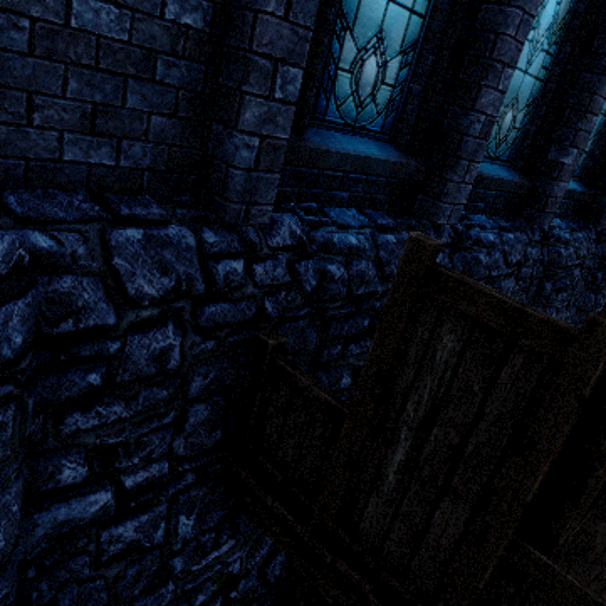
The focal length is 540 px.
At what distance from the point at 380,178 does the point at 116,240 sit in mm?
3173

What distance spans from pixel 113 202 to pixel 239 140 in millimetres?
943

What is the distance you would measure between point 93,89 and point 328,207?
2.50 meters

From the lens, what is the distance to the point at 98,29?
3.25 m

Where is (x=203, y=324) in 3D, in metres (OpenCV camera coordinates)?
(-0.70, 0.17, 3.81)

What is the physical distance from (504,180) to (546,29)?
184 cm

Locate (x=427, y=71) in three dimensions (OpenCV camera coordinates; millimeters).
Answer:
(1241, -2286, 5456)

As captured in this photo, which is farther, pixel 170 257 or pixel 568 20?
pixel 568 20

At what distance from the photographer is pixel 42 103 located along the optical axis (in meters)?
3.21

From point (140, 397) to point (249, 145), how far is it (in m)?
1.87

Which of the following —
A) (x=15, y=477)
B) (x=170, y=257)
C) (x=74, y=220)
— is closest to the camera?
(x=15, y=477)

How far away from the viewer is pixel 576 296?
1072 cm

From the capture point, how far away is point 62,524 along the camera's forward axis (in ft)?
11.0

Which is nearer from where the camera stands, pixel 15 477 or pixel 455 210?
pixel 15 477

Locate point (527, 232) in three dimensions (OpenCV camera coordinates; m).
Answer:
(3.54, -1.08, 8.42)

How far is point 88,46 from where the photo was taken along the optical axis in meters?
3.25

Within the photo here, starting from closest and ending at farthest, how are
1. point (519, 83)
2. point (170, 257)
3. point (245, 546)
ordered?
1. point (170, 257)
2. point (245, 546)
3. point (519, 83)

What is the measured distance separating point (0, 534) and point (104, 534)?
3.05 ft

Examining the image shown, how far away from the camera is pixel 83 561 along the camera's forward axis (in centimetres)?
358

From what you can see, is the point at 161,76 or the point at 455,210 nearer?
the point at 161,76

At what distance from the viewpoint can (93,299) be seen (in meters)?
3.18

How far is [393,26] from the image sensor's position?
16.4 feet

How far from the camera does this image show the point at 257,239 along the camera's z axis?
14.1 ft
